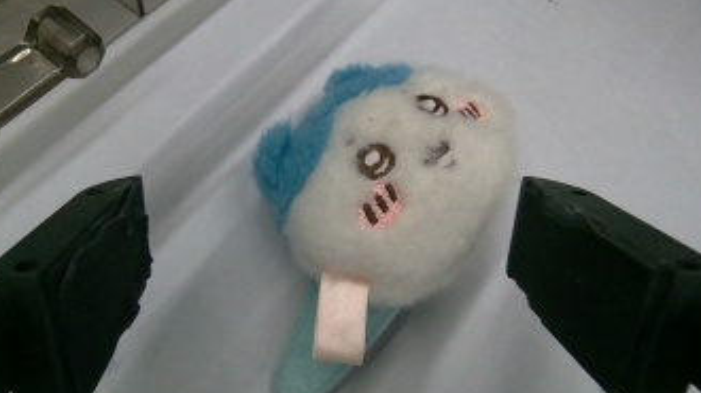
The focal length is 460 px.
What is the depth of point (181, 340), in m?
0.11
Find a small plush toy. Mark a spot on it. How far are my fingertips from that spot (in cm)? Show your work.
Where the fingertips would meet: at (340, 206), depth ≈ 11.2 cm
Small plush toy: at (385, 173), depth ≈ 9.7 cm
Ahead = object depth − fingertip depth = 9.7 − 11.2 = -1.5 cm
Right of the fingertips ≈ 0.8 cm
Down from the fingertips ≈ -0.7 cm
Straight-line distance = √(ahead² + right² + down²) = √((-1.5)² + 0.8² + (-0.7)²) = 1.8 cm
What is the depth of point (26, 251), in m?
0.07
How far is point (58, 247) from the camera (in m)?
0.07
